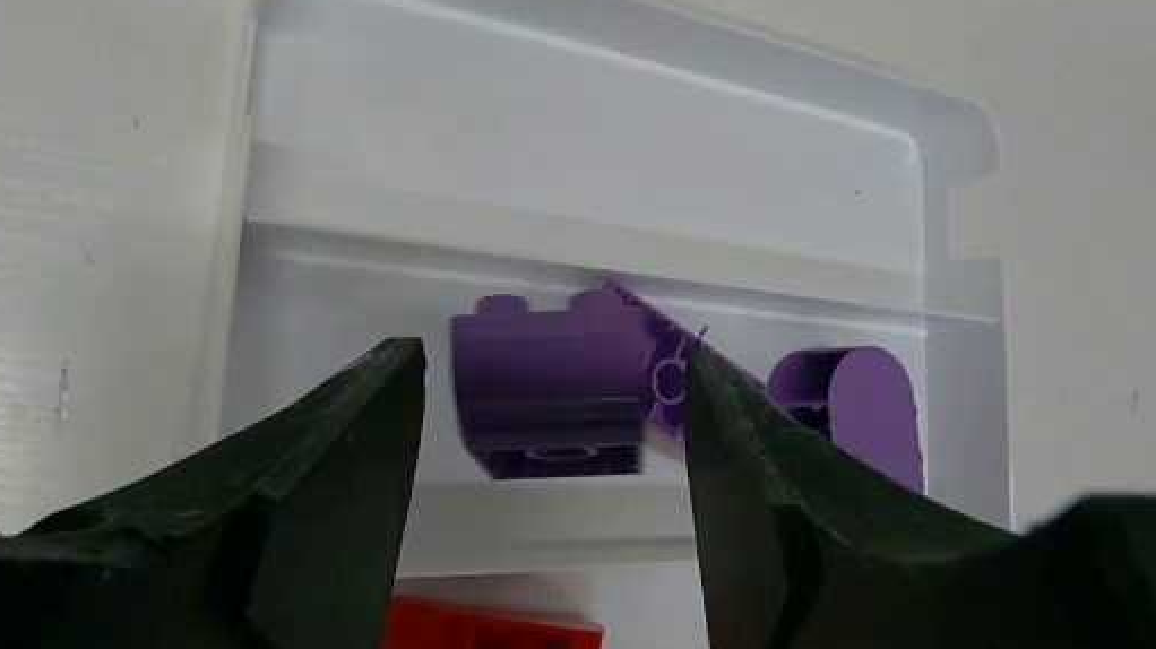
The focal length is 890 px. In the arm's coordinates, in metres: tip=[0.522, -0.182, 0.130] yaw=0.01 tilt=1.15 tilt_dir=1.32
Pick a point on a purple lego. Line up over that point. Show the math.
Purple lego: at (847, 394)
Where the gripper would land: (363, 394)
Error right in the image ≈ 0.144 m
Error up in the image ≈ 0.004 m
Image right, in the arm's axes = (cos(yaw), sin(yaw)) = (cos(0.01), sin(0.01)) = (1.000, 0.010)
Image up, in the arm's axes = (-sin(yaw), cos(yaw)) = (-0.010, 1.000)
Move = error right * image right + error up * image up = 0.144 * (1.000, 0.010) + 0.004 * (-0.010, 1.000) = (0.144, 0.005) m
Goal = tip + move = (0.522, -0.182) + (0.144, 0.005) = (0.666, -0.177) m
Length of the move = sqrt(0.144^2 + 0.005^2) = 0.144 m
Lined up to begin with (within 0.02 m)? 0.144 >= 0.02, so no
